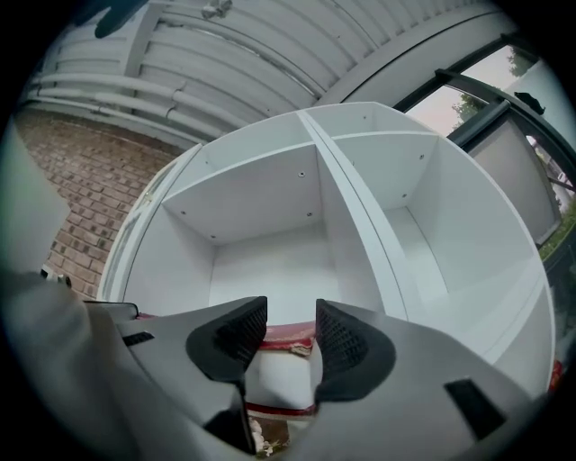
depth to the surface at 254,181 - 272 mm.
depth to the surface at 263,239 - 435 mm.
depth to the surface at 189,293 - 312 mm.
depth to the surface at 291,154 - 233 mm.
